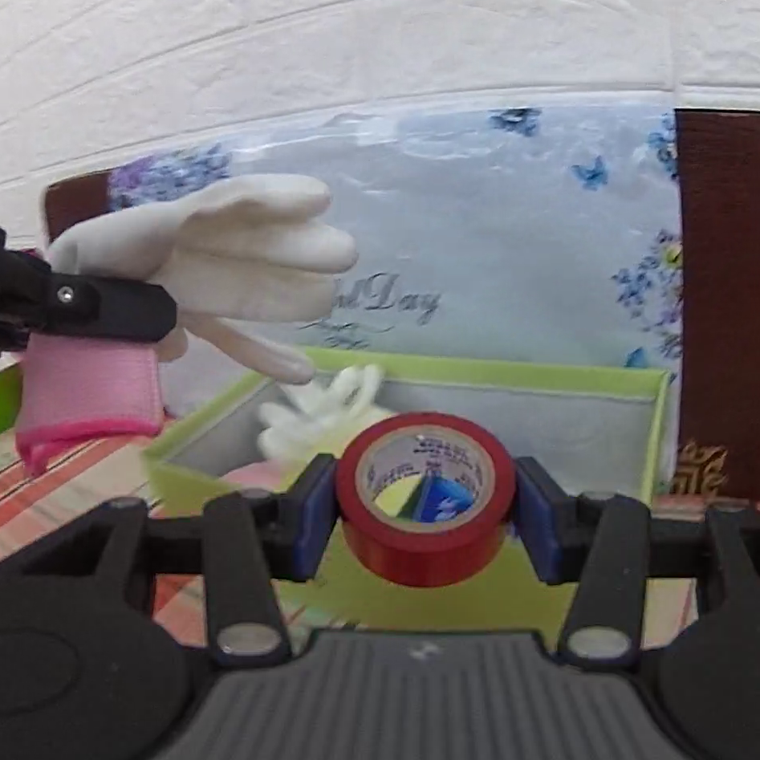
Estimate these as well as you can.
Measured against the red tape roll at column 419, row 442, the green box at column 592, row 424 falls to the right in the image.
the red tape roll at column 419, row 442 is the destination; in depth from the camera, the green box at column 592, row 424 goes closer
